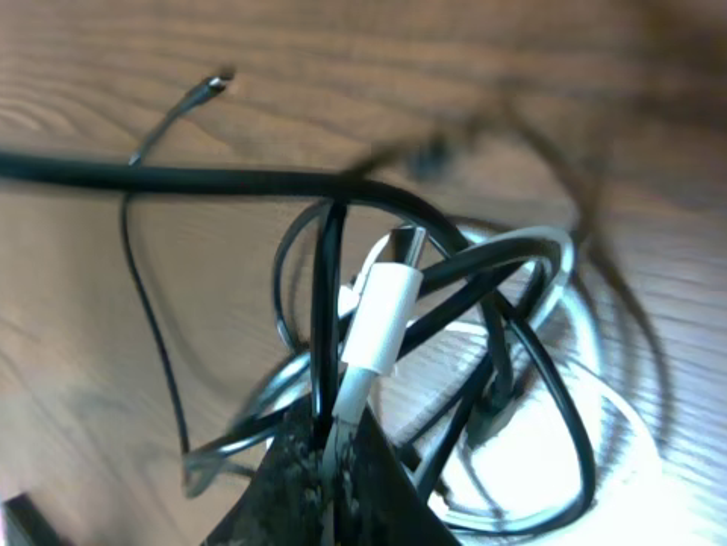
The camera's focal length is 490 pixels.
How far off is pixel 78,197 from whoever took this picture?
12.8 in or so.

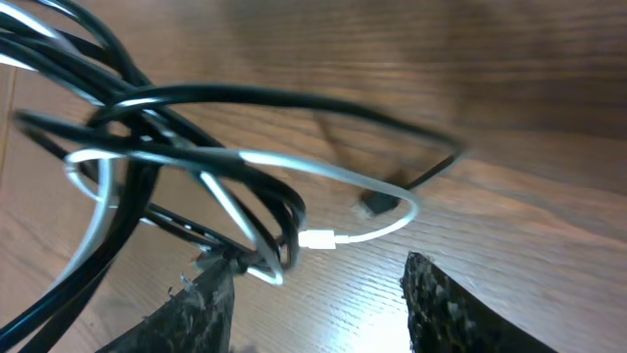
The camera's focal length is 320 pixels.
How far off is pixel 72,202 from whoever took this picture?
18.6 in or so.

